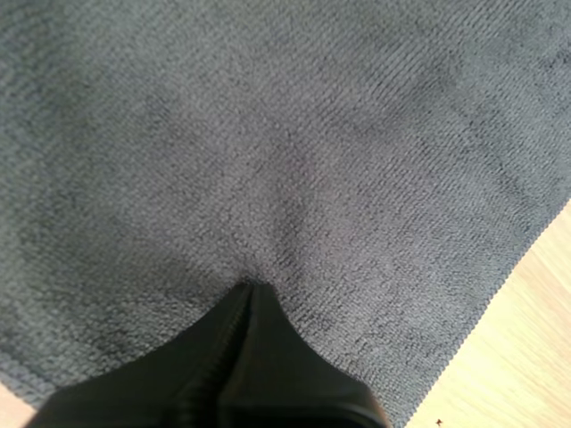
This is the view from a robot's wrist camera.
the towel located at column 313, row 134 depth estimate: 121 mm
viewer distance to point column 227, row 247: 114 mm
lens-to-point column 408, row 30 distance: 126 mm
